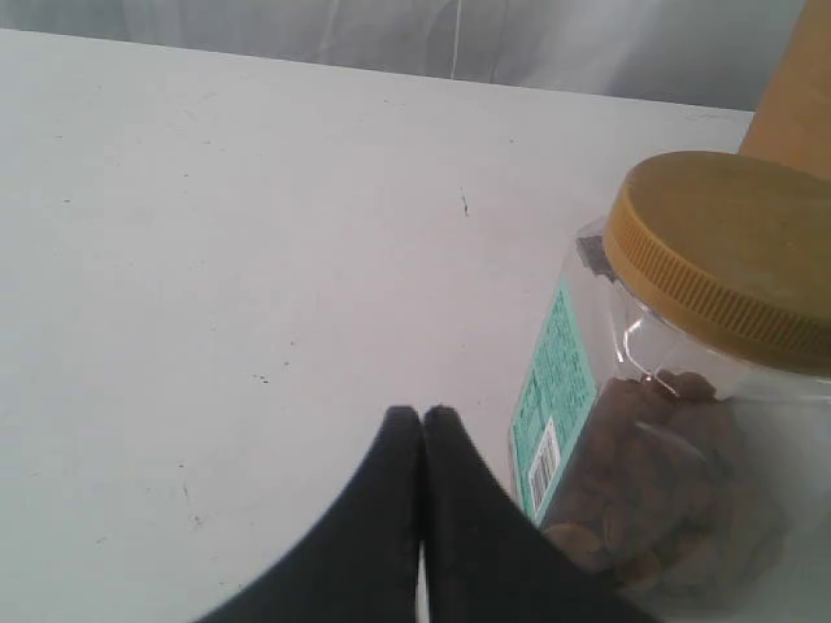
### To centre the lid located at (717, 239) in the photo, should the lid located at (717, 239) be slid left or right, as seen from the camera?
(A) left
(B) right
A

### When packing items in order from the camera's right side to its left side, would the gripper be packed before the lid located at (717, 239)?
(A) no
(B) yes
A

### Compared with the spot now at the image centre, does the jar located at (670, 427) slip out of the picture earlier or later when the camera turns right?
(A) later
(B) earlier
A

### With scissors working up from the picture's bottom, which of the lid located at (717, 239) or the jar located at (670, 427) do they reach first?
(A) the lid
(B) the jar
B

